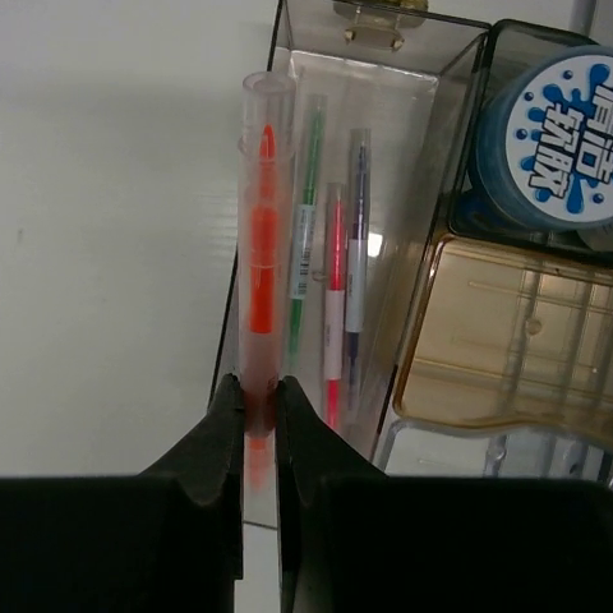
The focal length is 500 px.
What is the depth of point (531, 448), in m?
0.287
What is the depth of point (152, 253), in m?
0.272
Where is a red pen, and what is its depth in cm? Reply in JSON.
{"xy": [336, 194], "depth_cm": 25.7}
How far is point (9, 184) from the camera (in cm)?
26.8
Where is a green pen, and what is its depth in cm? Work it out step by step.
Location: (317, 102)
Edge pixels: (288, 366), (317, 94)
Size in pixels = sqrt((317 - 288)**2 + (366 - 94)**2) = 274 px
Actual size ~ 14.1 cm
Depth = focal length * actual size / size in pixels = 500 * 14.1 / 274 = 25.7 cm
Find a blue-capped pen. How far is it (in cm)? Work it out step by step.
Location: (359, 137)
Edge pixels: (353, 411), (361, 129)
Size in pixels = sqrt((361 - 353)**2 + (411 - 129)**2) = 282 px
Actual size ~ 15.0 cm
Depth = focal length * actual size / size in pixels = 500 * 15.0 / 282 = 26.6 cm
